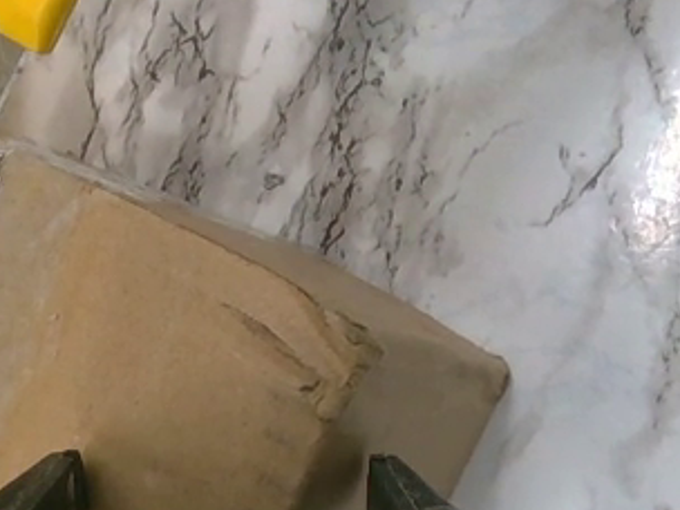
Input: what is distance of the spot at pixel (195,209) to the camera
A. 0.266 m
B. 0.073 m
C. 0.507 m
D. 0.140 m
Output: A.
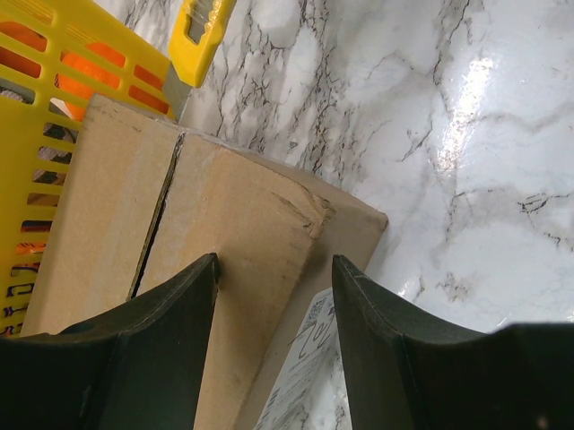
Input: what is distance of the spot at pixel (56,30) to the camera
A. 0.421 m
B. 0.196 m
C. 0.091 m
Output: B.
